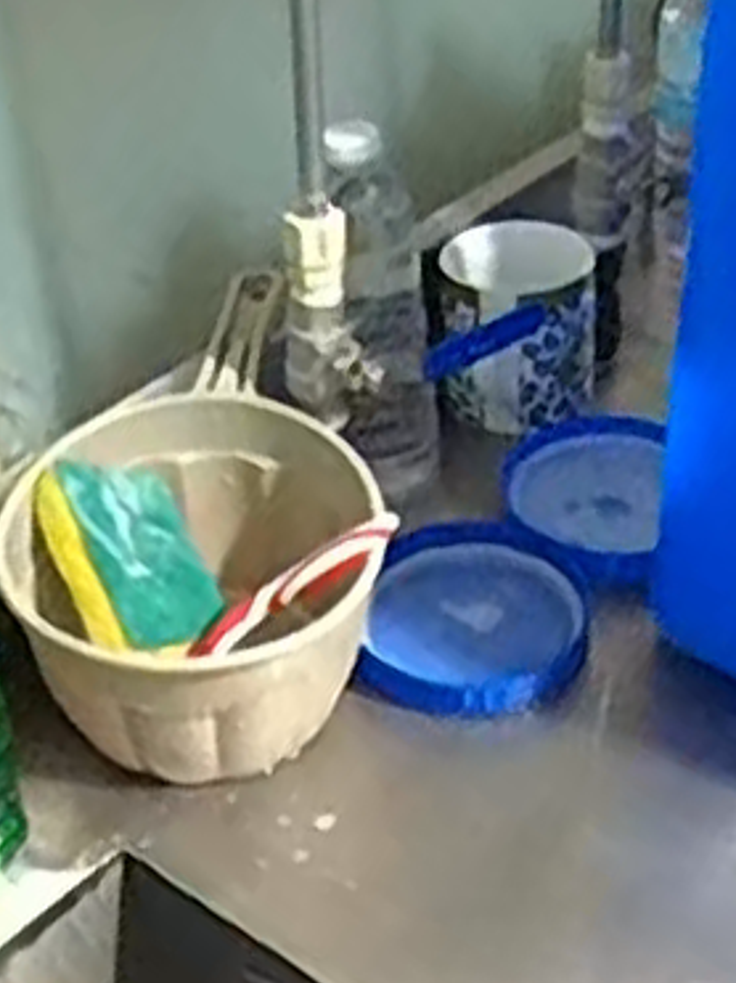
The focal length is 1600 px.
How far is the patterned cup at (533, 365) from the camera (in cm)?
91.4
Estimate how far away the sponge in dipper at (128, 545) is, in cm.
74.4
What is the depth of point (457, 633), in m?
0.779
